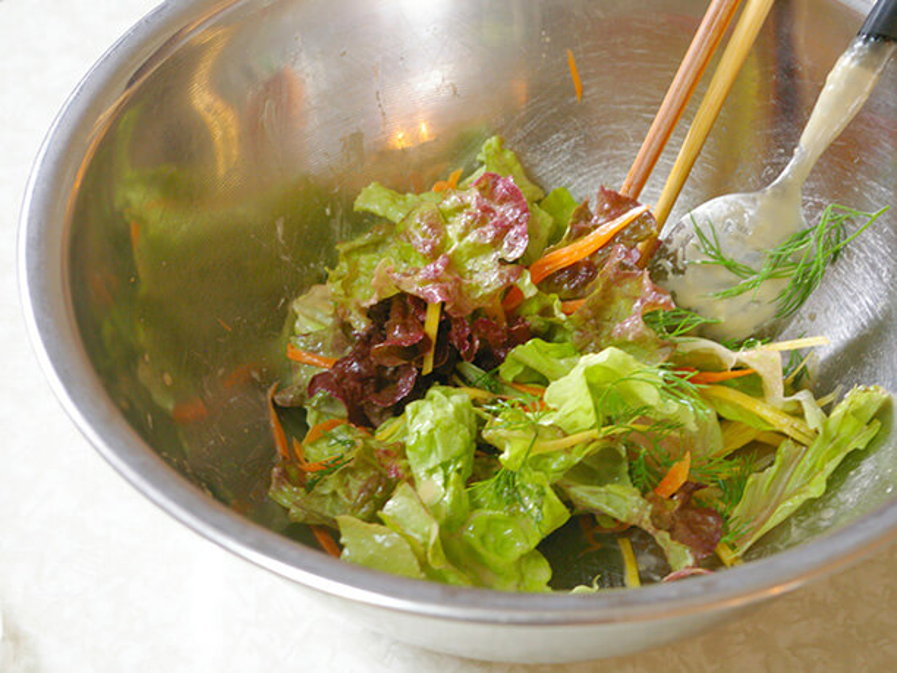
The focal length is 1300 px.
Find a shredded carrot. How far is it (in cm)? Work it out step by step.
Position in the image: (582, 247)
Edges: (529, 276), (648, 207)
Size in pixels = √((648 − 529)² + (276 − 207)²) = 138 px
Actual size ≈ 5.1 cm
Distance from the camera = focal length × actual size ÷ size in pixels = 1300 × 5.1 ÷ 138 = 48.0 cm
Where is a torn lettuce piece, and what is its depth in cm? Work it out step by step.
Position in the image: (805, 466)
Edges: (733, 544), (884, 390)
Size in pixels = √((884 − 733)² + (544 − 390)²) = 216 px
Actual size ≈ 7.2 cm
Distance from the camera = focal length × actual size ÷ size in pixels = 1300 × 7.2 ÷ 216 = 43.3 cm
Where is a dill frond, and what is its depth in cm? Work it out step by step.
Position in the image: (790, 257)
Edges: (714, 293), (887, 208)
Size in pixels = √((887 − 714)² + (293 − 208)²) = 193 px
Actual size ≈ 6.9 cm
Distance from the camera = focal length × actual size ÷ size in pixels = 1300 × 6.9 ÷ 193 = 46.5 cm
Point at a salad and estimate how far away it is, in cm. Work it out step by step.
Position in the image: (538, 398)
Edges: (288, 349), (864, 446)
Size in pixels = √((864 − 288)² + (446 − 349)²) = 584 px
Actual size ≈ 20.2 cm
Distance from the camera = focal length × actual size ÷ size in pixels = 1300 × 20.2 ÷ 584 = 45.0 cm
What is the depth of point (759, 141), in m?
0.500
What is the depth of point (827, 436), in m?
0.433
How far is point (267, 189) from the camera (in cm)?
49.1
